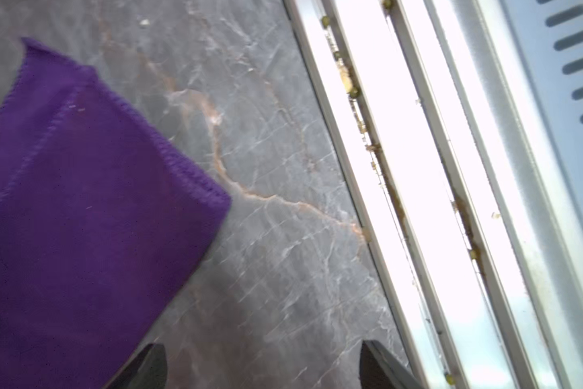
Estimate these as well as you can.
- What's the left-right separation from the fingertips to the cloth at pixel [98, 214]? In metres, please. Leave out the unit. Positive means right.
= -0.098
- Looking through the gripper camera, what's the vertical distance between the gripper's aim line and the cloth at pixel [98, 214]? In metres, please. Leave out the unit. Use signs: + is down.
= -0.009
- if the hand moves 0.04 metres straight ahead, does it still fall short of the cloth at pixel [98, 214]
Return a boolean.
= True
